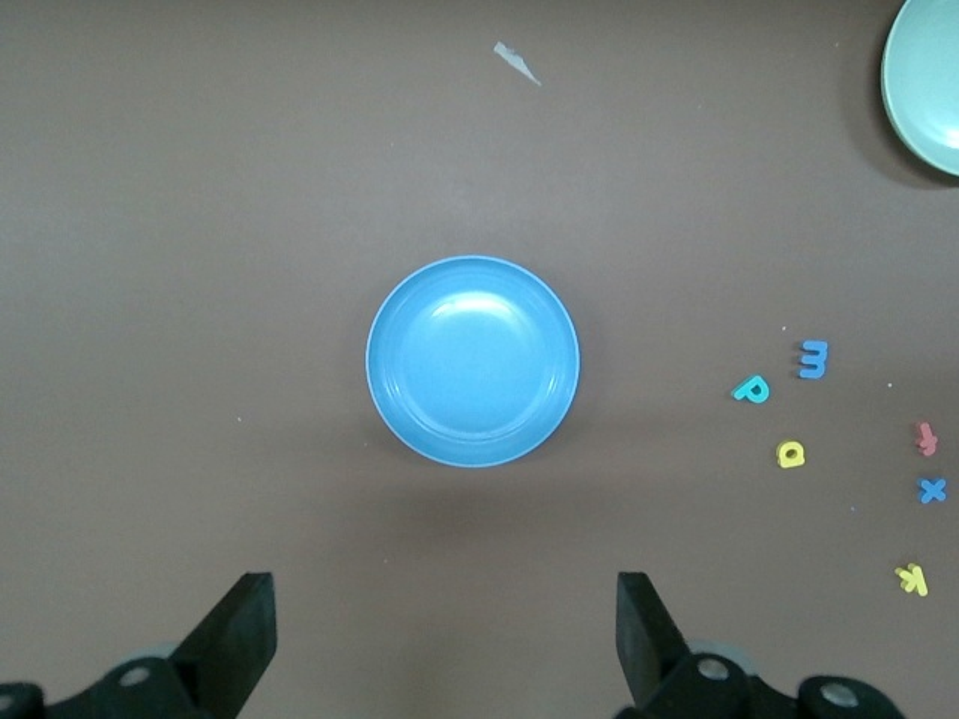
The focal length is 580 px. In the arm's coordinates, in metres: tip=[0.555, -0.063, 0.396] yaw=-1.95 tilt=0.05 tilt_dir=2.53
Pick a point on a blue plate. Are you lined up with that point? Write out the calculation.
Blue plate: at (471, 348)
Spot straight below the gripper: (478, 373)
Error right in the picture ≈ -0.006 m
Error up in the picture ≈ 0.023 m
Picture right, in the arm's axes = (cos(yaw), sin(yaw)) = (cos(-1.95), sin(-1.95)) = (-0.370, -0.929)
Picture up, in the arm's axes = (-sin(yaw), cos(yaw)) = (0.929, -0.370)
Move = error right * picture right + error up * picture up = -0.006 * (-0.370, -0.929) + 0.023 * (0.929, -0.370) = (0.024, -0.003) m
Goal = tip + move = (0.555, -0.063) + (0.024, -0.003) = (0.579, -0.066) m
Length of the move = sqrt(0.024^2 + (-0.003)^2) = 0.024 m
Lined up (within 0.02 m)? 0.024 >= 0.02, so no
